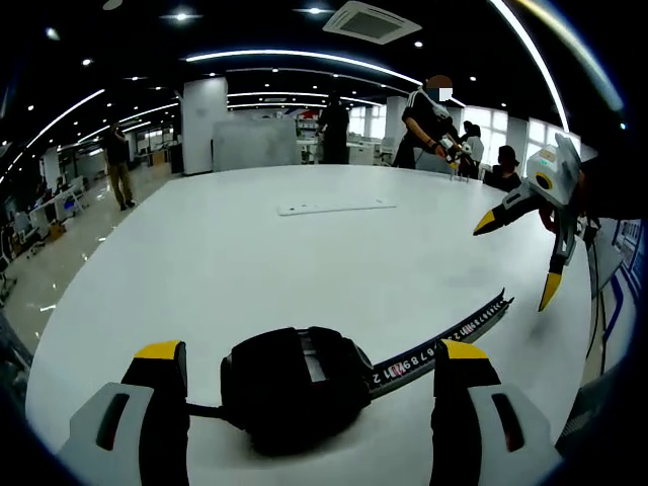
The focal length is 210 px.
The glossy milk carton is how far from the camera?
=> This photo doesn't show any glossy milk carton.
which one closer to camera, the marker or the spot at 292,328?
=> I can't see the marker here.
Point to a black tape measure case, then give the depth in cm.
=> 296,385, 7.4 cm
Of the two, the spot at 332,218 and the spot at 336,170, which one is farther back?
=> the spot at 336,170
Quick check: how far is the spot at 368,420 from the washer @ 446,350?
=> I can't tell, because I don't see any washer.
